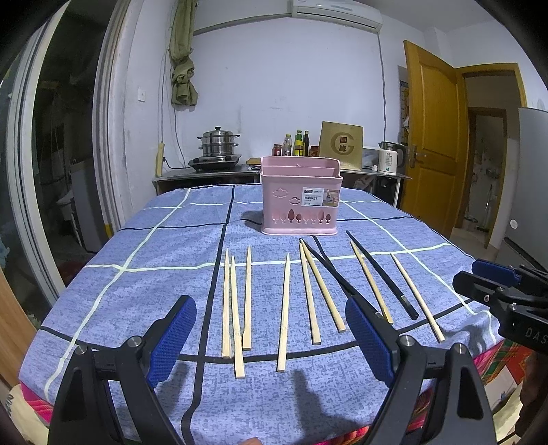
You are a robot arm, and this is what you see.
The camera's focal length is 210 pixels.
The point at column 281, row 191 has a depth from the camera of 14.1 inches.
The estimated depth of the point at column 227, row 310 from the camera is 8.5 inches.
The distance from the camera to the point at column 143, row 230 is 15.8 inches.
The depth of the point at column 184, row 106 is 57.0 inches.
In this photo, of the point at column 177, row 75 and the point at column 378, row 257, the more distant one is the point at column 177, row 75.
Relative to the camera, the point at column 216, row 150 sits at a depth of 52.8 inches.
